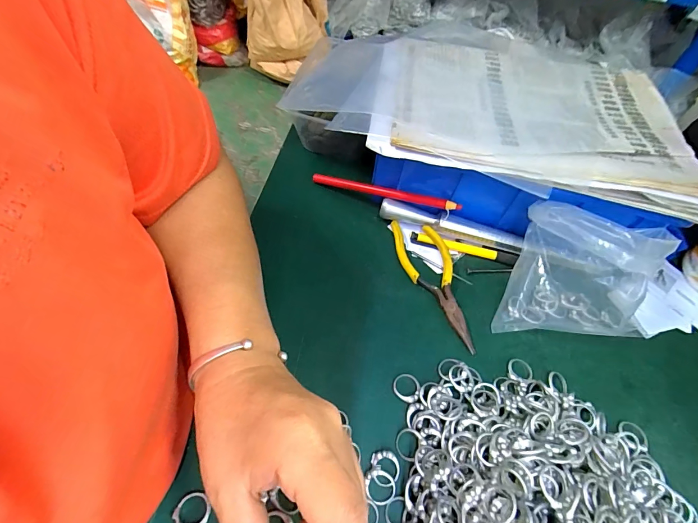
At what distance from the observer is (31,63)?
0.13m

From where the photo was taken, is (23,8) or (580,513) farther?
(580,513)

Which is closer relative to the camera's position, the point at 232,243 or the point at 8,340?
the point at 8,340

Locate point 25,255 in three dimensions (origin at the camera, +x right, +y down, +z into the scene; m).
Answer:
(-0.121, -0.002, 0.133)

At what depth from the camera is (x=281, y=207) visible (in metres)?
0.38

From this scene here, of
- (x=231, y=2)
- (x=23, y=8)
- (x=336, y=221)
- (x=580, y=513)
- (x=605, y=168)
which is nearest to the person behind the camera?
(x=23, y=8)

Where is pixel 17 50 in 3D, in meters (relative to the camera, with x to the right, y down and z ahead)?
(-0.118, -0.075, 0.127)

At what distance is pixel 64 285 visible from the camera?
150mm

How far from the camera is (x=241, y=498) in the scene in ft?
0.53

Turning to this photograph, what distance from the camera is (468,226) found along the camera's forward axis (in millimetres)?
360

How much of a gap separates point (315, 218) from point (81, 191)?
0.787 feet

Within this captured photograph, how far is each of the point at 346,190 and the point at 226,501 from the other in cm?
30.6

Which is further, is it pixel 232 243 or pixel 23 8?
pixel 232 243

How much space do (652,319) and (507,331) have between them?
146mm

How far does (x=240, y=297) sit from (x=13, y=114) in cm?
13.4

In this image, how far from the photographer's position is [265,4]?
1662 millimetres

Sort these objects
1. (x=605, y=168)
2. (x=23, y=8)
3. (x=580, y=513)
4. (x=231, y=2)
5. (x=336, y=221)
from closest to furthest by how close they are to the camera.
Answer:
(x=23, y=8)
(x=580, y=513)
(x=605, y=168)
(x=336, y=221)
(x=231, y=2)

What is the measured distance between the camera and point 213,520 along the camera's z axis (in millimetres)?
233

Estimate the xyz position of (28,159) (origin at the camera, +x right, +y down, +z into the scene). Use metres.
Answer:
(-0.119, -0.038, 0.132)

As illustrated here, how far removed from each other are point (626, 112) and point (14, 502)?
0.51 m

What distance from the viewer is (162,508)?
0.762 feet

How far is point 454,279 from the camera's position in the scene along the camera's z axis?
34.7 centimetres

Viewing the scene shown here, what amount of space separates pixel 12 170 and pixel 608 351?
1.377 feet
